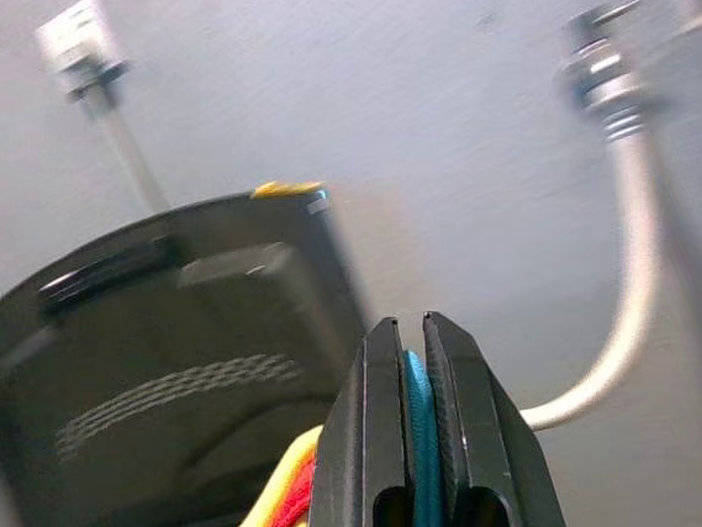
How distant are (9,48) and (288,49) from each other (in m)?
0.345

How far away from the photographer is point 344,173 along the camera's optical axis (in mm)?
529

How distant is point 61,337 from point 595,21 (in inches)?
23.04

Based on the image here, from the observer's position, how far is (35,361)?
495mm

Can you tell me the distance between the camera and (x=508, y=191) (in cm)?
49.1

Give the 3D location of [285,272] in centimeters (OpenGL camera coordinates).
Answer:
(-5.6, -0.7, -43.0)

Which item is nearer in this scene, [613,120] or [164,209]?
[613,120]

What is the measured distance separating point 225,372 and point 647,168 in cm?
43.0

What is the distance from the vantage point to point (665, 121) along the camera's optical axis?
0.442 metres

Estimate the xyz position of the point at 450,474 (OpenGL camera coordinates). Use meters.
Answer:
(0.014, -0.030, -0.070)

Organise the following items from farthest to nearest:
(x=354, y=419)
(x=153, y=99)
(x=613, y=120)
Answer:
(x=153, y=99), (x=613, y=120), (x=354, y=419)

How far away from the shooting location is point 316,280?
42.7cm

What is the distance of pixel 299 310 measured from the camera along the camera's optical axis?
0.432 metres

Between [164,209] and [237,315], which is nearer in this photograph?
[237,315]

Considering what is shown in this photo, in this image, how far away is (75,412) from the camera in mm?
497

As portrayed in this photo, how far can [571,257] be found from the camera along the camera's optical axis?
48.2 centimetres

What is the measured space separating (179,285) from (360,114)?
253mm

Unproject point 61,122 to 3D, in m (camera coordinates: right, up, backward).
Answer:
(-0.346, 0.168, -0.594)

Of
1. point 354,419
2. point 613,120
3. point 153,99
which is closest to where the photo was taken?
point 354,419

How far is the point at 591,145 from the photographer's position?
1.517ft

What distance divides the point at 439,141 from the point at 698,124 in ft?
0.751

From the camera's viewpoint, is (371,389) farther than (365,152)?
No

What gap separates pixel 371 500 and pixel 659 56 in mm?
508
